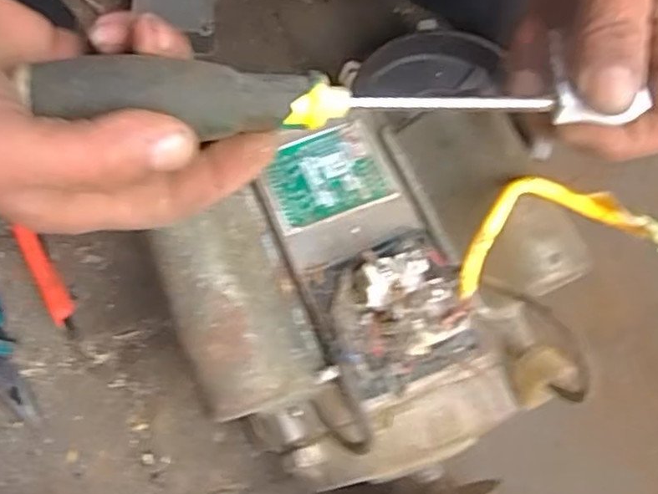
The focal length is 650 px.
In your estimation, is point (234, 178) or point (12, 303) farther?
point (12, 303)

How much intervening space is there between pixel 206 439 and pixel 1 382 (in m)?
0.16

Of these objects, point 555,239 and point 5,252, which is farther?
point 5,252

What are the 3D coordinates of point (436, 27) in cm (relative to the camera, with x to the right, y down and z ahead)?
(8.8, -18.6, 56.8)

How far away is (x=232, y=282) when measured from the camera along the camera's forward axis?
315 millimetres

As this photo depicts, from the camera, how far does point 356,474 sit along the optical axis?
1.103 ft

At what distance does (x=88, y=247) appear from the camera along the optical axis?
499 millimetres

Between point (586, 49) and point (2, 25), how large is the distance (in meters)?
0.22

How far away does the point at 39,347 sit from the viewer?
0.47m

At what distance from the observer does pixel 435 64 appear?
58.6 centimetres

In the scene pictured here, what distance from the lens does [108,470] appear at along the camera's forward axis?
0.46m

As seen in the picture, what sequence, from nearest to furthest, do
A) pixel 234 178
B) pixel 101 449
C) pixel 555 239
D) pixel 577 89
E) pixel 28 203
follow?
pixel 28 203, pixel 234 178, pixel 577 89, pixel 555 239, pixel 101 449

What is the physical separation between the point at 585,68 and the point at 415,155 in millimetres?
115

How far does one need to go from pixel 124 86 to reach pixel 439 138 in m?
0.20

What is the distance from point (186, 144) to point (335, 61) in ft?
1.34

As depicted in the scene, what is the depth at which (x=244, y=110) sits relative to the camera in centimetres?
23.1

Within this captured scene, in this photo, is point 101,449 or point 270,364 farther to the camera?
point 101,449

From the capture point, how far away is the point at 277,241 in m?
0.34

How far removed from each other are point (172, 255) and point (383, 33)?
37.0 cm

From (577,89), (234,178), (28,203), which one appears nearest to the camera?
(28,203)

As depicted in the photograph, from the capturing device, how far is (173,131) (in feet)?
0.66

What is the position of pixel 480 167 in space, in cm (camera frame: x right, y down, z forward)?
(7.6, -4.1, 35.4)

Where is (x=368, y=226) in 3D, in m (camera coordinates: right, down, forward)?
(0.019, -0.011, 0.353)
